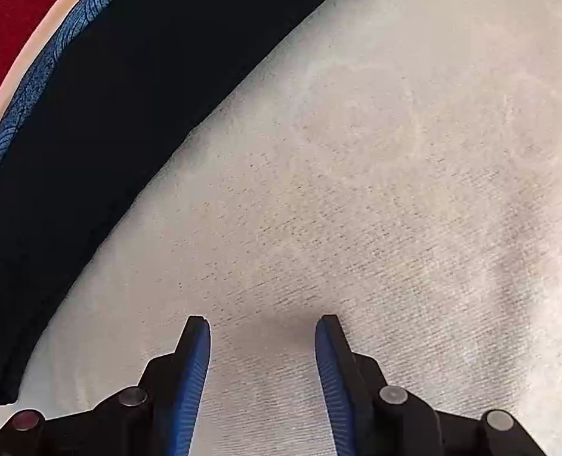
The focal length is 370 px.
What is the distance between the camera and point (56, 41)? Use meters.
0.197
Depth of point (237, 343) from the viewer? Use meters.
0.152
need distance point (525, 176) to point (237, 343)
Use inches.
5.3
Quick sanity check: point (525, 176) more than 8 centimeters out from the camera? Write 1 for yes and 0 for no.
1
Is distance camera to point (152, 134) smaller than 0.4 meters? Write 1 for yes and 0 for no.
1
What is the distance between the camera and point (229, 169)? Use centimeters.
15.4
